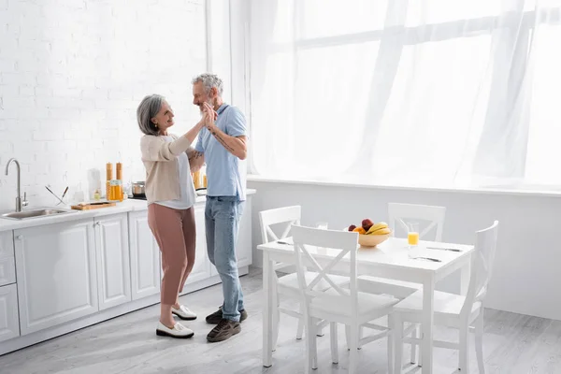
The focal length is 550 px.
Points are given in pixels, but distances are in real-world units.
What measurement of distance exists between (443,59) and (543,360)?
7.27 ft

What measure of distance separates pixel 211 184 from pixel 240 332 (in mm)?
978

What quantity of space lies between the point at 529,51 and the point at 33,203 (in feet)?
11.7

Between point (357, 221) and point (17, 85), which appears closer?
point (17, 85)

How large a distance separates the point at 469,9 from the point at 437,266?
233 centimetres

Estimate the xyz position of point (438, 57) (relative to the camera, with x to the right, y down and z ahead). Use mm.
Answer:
(1195, -982, 4145)

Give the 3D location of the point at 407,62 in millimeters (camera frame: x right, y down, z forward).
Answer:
(994, -980, 4289)

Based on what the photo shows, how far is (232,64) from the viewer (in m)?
5.16

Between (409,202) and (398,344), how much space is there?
1843 mm

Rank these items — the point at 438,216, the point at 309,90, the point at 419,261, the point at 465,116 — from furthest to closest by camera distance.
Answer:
the point at 309,90 > the point at 465,116 > the point at 438,216 > the point at 419,261

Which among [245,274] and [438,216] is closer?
[438,216]

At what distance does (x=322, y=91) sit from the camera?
477 cm

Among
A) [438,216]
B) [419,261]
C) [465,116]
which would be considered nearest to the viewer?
[419,261]

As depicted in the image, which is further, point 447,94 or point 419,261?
point 447,94

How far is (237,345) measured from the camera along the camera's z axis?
10.8 ft

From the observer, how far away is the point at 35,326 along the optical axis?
3.29m

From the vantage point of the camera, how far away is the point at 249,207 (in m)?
4.89

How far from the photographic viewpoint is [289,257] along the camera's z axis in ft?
9.39

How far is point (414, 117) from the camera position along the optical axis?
168 inches

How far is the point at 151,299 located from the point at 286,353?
52.6 inches

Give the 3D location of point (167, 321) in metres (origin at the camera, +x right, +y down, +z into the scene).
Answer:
(-0.71, 0.85, 3.44)

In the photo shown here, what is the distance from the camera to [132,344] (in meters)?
3.33

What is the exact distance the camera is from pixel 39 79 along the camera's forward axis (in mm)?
3764
